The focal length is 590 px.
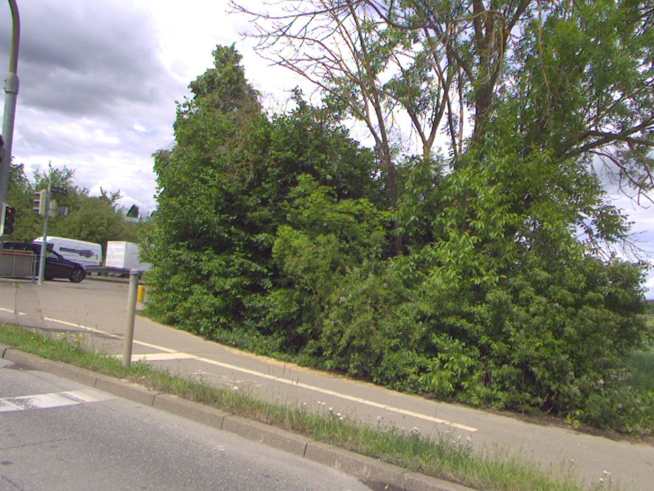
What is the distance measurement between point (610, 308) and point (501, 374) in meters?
2.61

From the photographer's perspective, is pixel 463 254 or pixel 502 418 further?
pixel 463 254

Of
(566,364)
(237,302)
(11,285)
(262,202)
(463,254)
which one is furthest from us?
(11,285)

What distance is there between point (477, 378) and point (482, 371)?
0.26 metres

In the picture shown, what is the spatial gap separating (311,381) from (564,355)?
445 centimetres

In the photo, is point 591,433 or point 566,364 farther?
point 566,364

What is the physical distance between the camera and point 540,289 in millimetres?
10289

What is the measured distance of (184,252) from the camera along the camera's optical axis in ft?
47.6

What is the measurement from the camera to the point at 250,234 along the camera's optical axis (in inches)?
558

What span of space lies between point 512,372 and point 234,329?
637cm

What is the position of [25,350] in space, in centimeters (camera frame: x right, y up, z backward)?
(-398, -134, -794)

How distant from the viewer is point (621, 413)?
378 inches

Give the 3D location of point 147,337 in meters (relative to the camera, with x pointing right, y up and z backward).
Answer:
(-3.66, -1.82, -12.14)

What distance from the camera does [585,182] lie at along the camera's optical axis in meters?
11.9

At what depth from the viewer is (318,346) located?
11525 mm

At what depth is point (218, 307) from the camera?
1335 cm

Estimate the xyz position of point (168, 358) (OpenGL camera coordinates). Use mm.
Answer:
(-2678, -1855, -10065)

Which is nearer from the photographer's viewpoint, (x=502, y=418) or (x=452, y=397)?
(x=502, y=418)

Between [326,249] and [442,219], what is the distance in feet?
12.9

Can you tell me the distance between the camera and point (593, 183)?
11.8 m

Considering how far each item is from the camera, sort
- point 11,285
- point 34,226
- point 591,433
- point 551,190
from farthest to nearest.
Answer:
point 34,226
point 11,285
point 551,190
point 591,433

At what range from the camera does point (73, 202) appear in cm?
4802

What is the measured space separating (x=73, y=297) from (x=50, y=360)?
471 inches
